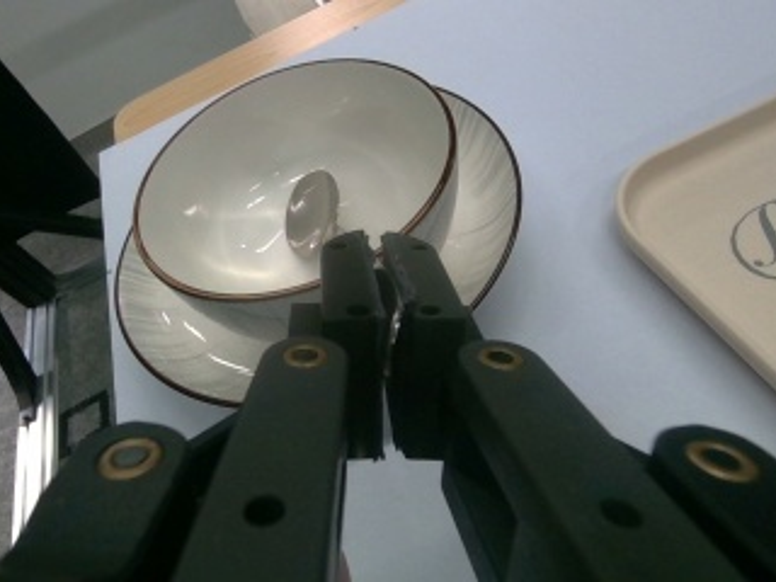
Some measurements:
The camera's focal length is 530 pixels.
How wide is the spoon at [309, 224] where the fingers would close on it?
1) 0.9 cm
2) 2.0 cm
2

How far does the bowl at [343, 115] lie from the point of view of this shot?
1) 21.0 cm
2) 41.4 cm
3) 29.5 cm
1

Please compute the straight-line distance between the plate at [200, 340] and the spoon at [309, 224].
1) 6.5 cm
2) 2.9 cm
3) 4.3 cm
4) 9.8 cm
1

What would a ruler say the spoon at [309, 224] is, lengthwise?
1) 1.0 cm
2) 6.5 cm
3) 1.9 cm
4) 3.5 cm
4

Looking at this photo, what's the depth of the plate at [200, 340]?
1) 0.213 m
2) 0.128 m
1

